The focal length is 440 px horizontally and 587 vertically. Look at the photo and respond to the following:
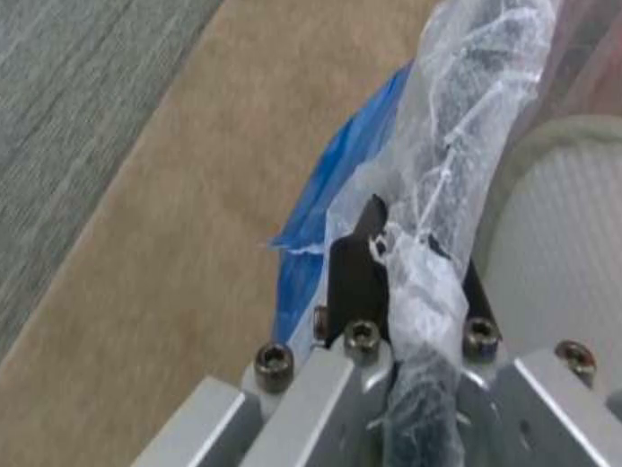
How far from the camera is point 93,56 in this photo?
54.2 centimetres

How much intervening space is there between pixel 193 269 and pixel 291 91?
0.218 metres

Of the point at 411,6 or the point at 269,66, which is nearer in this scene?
the point at 269,66

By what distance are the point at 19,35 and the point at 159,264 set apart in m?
0.286

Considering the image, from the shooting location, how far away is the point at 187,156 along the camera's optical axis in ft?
1.645

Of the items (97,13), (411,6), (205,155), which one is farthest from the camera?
(411,6)

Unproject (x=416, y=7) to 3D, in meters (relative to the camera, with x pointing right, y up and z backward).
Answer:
(0.164, 0.264, -0.669)

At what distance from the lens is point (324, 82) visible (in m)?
0.578

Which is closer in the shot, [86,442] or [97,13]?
[86,442]

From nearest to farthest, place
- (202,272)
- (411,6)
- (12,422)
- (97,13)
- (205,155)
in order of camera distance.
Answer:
(12,422)
(202,272)
(205,155)
(97,13)
(411,6)

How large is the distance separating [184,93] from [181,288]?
0.190 meters

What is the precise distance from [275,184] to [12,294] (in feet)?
0.850

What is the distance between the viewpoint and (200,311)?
43.6cm

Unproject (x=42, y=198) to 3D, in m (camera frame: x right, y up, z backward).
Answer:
(-0.267, 0.027, -0.462)

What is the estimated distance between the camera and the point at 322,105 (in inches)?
22.12

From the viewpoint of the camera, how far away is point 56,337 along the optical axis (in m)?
0.408

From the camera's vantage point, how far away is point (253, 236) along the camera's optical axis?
476 millimetres

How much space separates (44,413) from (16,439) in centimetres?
2.2

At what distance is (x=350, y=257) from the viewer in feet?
0.389

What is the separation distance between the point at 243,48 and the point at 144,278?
26.6cm

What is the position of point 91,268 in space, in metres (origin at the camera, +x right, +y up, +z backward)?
(-0.206, -0.025, -0.436)

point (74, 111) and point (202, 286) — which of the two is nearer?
point (202, 286)

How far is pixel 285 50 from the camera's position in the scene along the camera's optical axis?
590 mm
